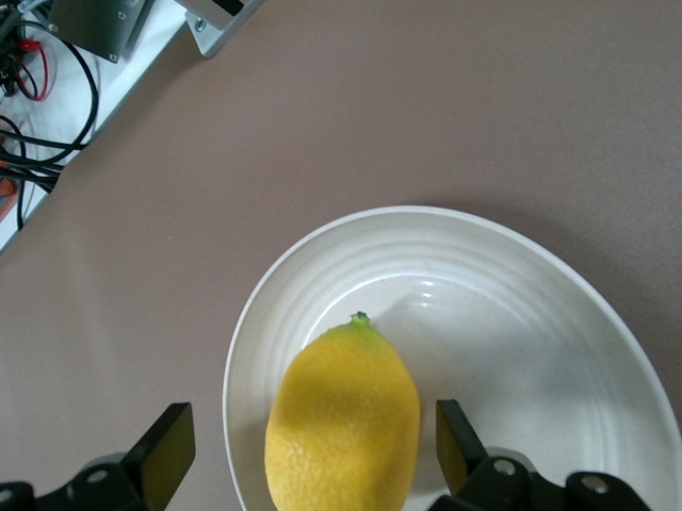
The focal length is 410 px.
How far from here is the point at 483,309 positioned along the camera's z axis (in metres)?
0.176

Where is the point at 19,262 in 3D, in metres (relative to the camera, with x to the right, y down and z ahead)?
(-0.317, 0.005, 0.400)

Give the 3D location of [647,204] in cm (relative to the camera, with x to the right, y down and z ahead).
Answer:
(11.6, -2.0, 15.6)

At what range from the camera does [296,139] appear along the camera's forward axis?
0.239 meters

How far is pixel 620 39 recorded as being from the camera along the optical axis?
16.3cm

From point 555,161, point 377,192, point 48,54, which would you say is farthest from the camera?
point 48,54

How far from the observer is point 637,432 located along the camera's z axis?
0.140m

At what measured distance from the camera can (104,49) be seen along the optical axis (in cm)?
32.8

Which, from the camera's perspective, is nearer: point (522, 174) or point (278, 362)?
point (522, 174)

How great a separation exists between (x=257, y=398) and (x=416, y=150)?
155 millimetres

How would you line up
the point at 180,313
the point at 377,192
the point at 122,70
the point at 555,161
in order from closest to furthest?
the point at 555,161 < the point at 377,192 < the point at 180,313 < the point at 122,70

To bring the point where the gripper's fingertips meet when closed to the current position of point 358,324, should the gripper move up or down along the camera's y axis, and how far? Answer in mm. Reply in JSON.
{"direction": "up", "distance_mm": 31}

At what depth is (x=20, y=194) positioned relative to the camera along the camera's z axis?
41.9 cm

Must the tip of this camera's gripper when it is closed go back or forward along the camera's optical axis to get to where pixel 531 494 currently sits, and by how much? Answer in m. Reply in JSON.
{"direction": "back", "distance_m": 0.066}

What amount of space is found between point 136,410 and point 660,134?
0.348 meters

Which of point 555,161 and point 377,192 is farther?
point 377,192

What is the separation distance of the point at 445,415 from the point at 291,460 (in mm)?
59

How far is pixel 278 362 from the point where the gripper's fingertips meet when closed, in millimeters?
65

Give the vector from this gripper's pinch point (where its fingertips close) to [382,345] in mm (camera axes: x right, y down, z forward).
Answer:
(27, -23, 8)

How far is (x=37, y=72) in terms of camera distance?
1.391 feet

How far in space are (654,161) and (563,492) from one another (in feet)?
0.416

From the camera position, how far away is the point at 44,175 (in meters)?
0.397

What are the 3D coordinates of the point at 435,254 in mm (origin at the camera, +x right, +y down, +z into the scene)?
(40, -1, 182)

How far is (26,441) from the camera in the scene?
378mm

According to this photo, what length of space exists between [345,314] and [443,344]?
5.1 cm

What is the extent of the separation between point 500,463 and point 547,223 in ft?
0.348

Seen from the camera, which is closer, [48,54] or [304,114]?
[304,114]
